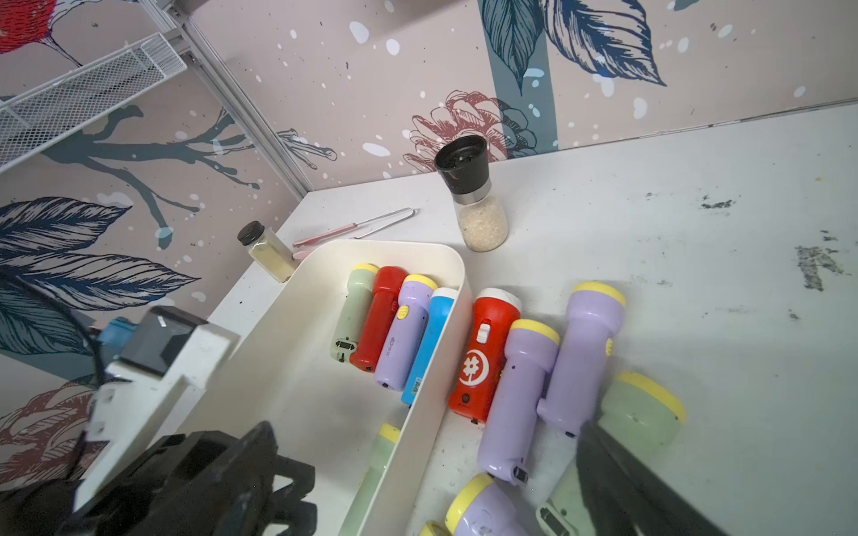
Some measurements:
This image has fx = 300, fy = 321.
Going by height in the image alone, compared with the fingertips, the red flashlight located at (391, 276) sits higher.
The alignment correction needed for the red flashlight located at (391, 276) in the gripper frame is 0.05 m to the left and 0.09 m down.
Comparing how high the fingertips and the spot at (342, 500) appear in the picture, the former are higher.
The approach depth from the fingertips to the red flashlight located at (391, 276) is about 0.27 m.
